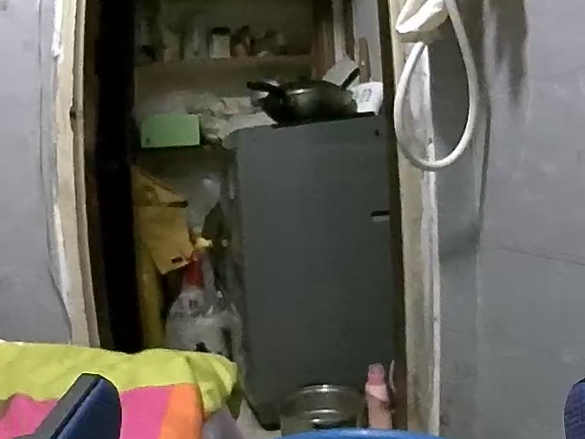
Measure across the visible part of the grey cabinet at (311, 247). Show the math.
Actual span ~ 71.0 cm
Edge pixels: (303, 124), (320, 383)
Span in pixels = sqrt((320 - 303)**2 + (383 - 124)**2) = 260 px
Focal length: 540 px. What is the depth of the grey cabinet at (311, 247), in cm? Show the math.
Distance = focal length * actual span / span in pixels = 540 * 71.0 / 260 = 147.5 cm
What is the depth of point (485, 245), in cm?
106.8
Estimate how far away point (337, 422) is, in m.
1.24
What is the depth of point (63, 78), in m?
0.93
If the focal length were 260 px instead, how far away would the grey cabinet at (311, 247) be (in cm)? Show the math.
Distance = focal length * actual span / span in pixels = 260 * 71.0 / 260 = 71.0 cm
